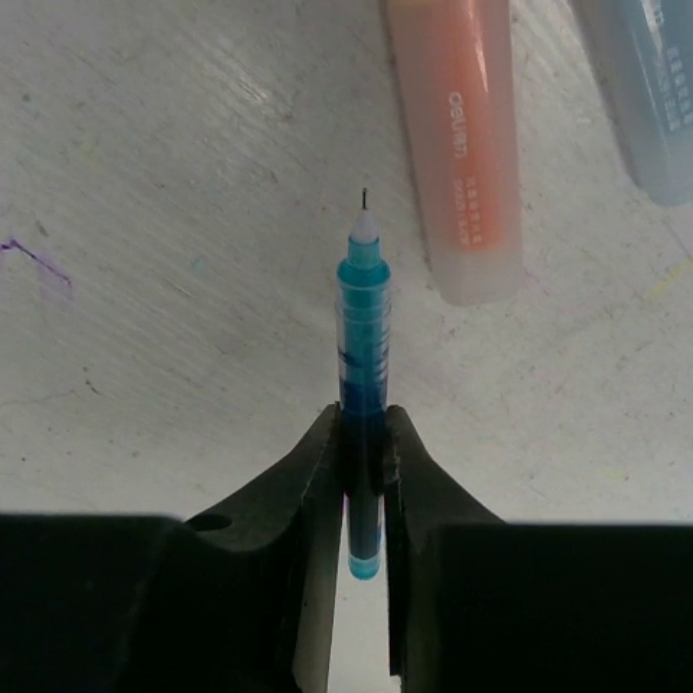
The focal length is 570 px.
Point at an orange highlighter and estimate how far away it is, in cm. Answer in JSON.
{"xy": [452, 44], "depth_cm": 11.0}
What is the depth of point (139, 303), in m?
0.164
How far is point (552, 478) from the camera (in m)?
0.221
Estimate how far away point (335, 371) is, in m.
0.183
